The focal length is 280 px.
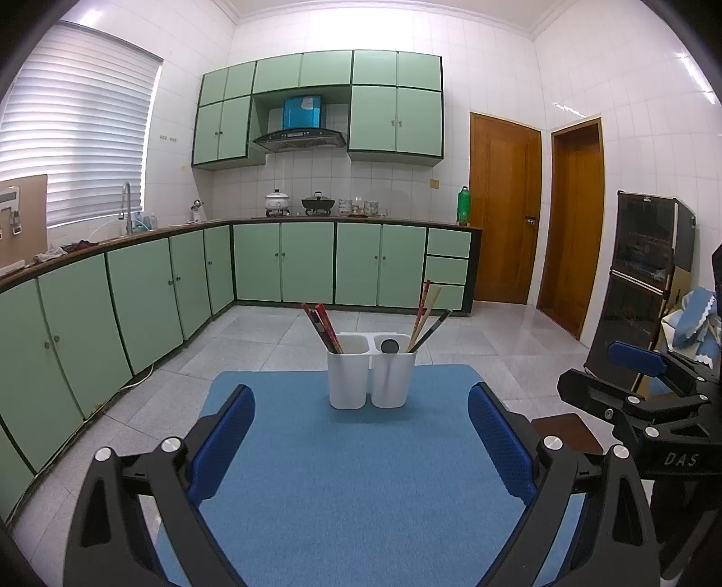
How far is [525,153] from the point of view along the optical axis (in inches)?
86.17

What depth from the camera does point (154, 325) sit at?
1261mm

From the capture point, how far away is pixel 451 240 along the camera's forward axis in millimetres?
2089

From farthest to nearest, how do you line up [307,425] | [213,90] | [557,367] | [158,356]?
[213,90]
[557,367]
[158,356]
[307,425]

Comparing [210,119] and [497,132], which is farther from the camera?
[497,132]

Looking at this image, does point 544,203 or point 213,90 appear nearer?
point 213,90

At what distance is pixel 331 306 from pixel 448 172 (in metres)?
1.69

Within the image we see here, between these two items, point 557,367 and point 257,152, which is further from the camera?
point 257,152

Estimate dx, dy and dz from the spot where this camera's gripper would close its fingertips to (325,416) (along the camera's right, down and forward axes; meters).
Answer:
(-0.060, 0.156, 0.325)

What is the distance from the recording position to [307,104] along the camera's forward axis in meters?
1.95

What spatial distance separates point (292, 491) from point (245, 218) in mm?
2352

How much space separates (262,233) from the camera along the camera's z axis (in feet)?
7.08

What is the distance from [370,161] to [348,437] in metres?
2.52

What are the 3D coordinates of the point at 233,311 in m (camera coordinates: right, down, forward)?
(-1.091, 0.041, 2.211)

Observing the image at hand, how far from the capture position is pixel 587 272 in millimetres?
1885

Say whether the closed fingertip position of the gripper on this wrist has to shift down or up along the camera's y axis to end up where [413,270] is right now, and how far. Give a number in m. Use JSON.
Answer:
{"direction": "up", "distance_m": 0.331}

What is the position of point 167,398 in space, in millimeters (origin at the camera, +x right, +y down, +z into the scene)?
(-966, 458, 1083)

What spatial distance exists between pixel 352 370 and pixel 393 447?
14.2cm

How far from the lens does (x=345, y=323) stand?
2.10 metres

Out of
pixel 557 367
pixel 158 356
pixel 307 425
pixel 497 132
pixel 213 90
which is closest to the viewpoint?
pixel 307 425

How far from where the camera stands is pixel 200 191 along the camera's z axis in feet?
7.50

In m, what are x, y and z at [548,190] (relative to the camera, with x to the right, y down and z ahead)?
(1.977, -1.227, 2.229)

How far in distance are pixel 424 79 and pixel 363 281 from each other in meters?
1.87

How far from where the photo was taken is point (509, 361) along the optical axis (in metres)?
1.60

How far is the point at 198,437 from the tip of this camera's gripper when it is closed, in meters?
0.08

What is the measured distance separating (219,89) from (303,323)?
239.1 centimetres

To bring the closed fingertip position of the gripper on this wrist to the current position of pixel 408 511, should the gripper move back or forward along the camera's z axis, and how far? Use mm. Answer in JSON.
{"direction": "forward", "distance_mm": 149}
